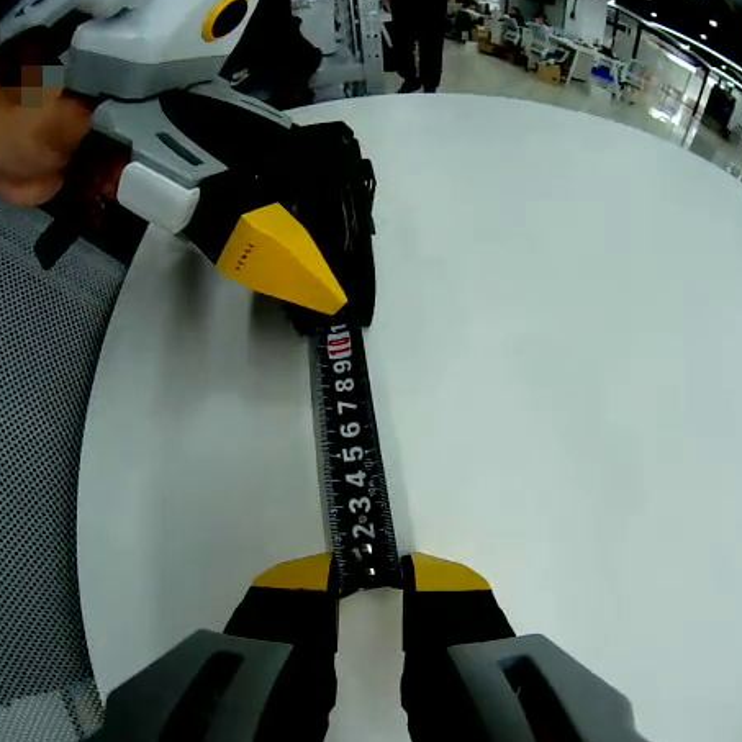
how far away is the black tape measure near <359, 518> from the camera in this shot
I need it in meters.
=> 0.110 m
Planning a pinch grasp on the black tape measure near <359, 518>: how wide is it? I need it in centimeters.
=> 2.2 cm
